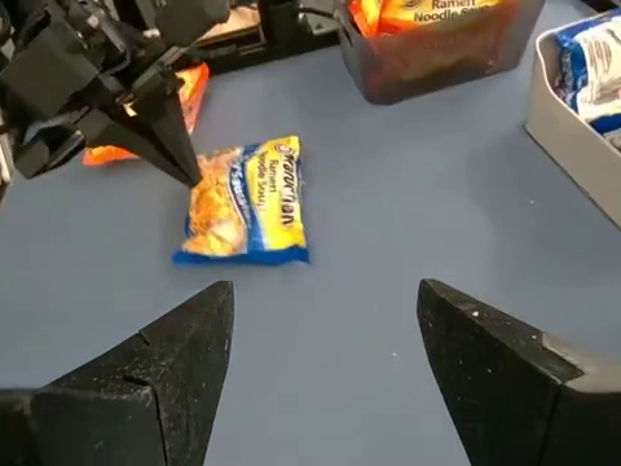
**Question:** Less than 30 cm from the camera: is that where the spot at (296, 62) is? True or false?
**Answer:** false

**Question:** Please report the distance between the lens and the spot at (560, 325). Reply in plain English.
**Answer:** Judging by eye, the spot at (560, 325) is 28.7 cm from the camera.

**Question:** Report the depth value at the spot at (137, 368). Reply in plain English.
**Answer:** The picture puts the spot at (137, 368) at a depth of 6.2 cm.

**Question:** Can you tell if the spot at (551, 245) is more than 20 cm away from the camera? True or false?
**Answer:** true

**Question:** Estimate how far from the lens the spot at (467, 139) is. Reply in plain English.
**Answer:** The camera sees the spot at (467, 139) at a depth of 40.6 cm.

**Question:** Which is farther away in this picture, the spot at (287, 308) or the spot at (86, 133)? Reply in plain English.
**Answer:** For the spot at (287, 308) versus the spot at (86, 133), the deeper object is the spot at (287, 308).

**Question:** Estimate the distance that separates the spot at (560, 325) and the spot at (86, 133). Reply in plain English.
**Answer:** The vector from the spot at (560, 325) to the spot at (86, 133) has a length of 34.6 cm.

